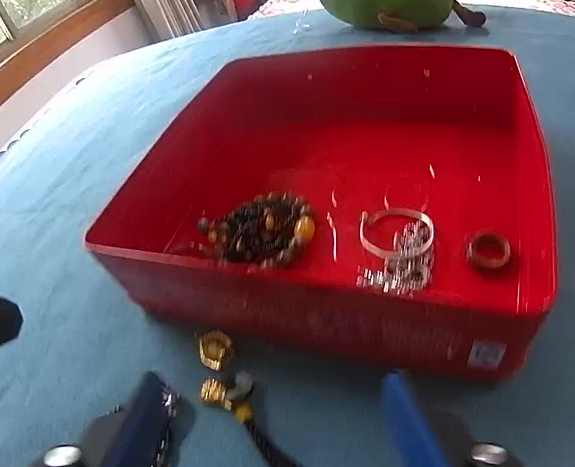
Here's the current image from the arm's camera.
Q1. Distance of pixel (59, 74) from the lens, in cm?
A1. The depth is 140.4 cm.

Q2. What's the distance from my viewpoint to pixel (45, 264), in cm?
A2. Close to 33.3 cm.

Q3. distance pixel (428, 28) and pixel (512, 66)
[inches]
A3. My estimate is 9.7 in.

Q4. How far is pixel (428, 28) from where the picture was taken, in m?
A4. It's about 0.447 m away.

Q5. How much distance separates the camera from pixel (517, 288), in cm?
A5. That's 19.7 cm.

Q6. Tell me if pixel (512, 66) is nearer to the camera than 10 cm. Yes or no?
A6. No

